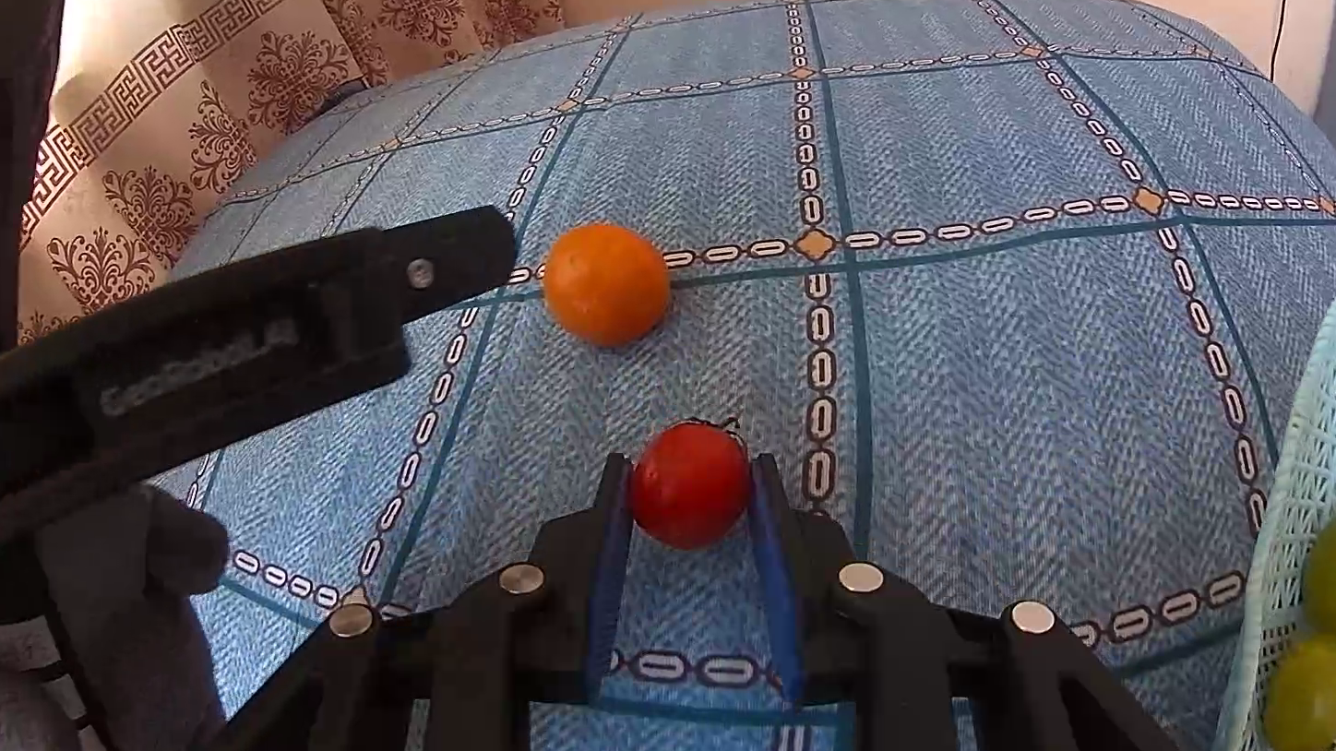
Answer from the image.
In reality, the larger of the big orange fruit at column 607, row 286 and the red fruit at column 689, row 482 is the big orange fruit.
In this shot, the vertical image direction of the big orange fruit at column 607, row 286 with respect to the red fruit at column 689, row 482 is up.
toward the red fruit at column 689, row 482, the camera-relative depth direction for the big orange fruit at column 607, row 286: closer
